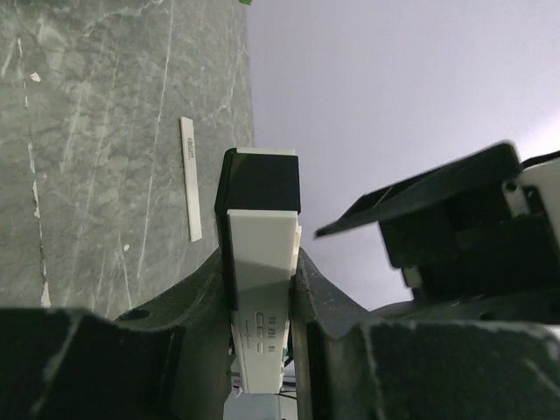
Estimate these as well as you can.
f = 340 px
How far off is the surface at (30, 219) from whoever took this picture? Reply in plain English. It's about 203 mm away.
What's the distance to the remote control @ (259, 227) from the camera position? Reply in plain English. Close to 92 mm.
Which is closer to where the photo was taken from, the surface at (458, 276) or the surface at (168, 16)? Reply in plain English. The closer one is the surface at (458, 276).
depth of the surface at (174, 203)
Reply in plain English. It's 386 mm away.
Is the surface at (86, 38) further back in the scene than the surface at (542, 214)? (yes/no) yes
